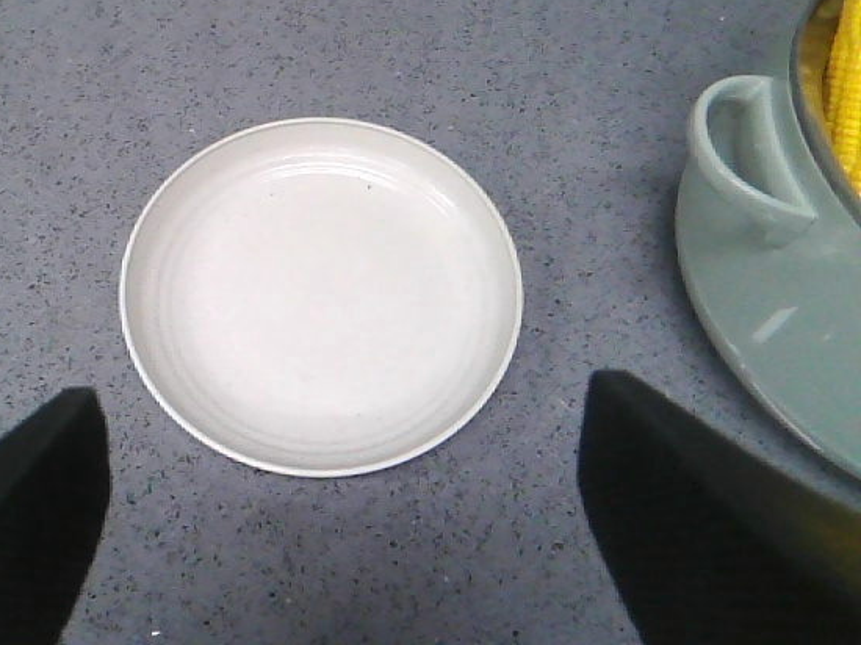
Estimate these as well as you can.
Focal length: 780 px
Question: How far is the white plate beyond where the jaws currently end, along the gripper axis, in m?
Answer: Approx. 0.259 m.

